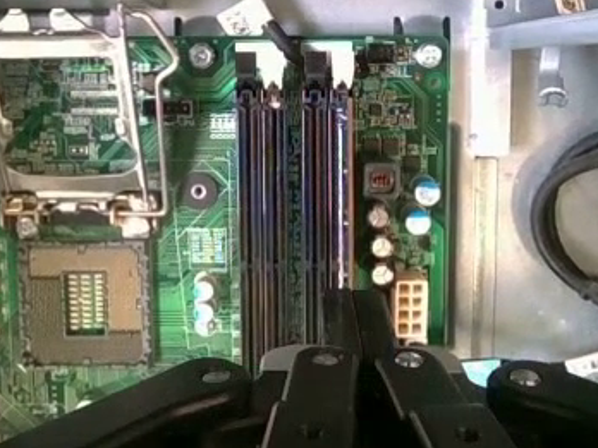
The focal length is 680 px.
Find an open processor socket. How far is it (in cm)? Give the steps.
Pixel: (73, 299)
Endpoints: (27, 307), (147, 303)
Size in pixels = √((147 - 27)² + (307 - 303)²) = 120 px
Physical size ≈ 3.9 cm
Distance from the camera = focal length · physical size / size in pixels = 680 · 3.9 / 120 = 22.1 cm
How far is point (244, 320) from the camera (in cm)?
21.7
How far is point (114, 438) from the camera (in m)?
0.09
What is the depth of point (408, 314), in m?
0.21
